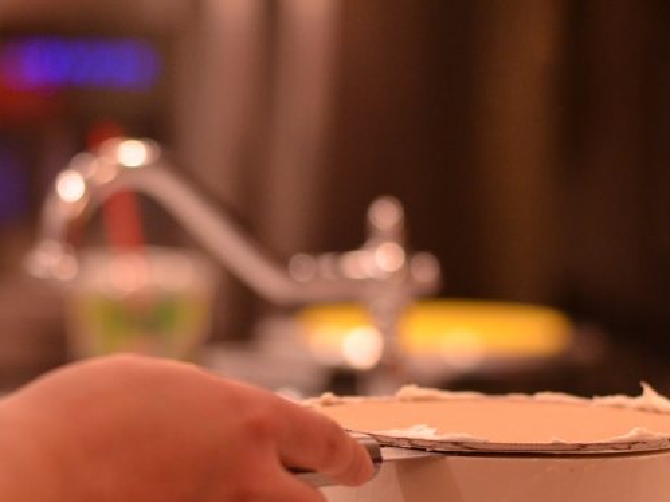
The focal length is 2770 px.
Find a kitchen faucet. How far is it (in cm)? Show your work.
Position in the image: (239, 253)
Opposite edges: (54, 187), (428, 294)
Size in the image = sqrt((428 - 54)^2 + (294 - 187)^2) = 389 px
Actual size: about 28.0 cm
Depth = focal length * actual size / size in the image = 2770 * 28.0 / 389 = 199.4 cm
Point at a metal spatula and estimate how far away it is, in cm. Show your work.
Position in the image: (373, 454)
Opposite edges: (292, 471), (437, 453)
Size in the image = sqrt((437 - 292)^2 + (471 - 453)^2) = 146 px
Actual size: about 5.2 cm
Depth = focal length * actual size / size in the image = 2770 * 5.2 / 146 = 98.7 cm
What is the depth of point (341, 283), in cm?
204.1
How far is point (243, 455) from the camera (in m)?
0.911
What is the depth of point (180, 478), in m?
0.892
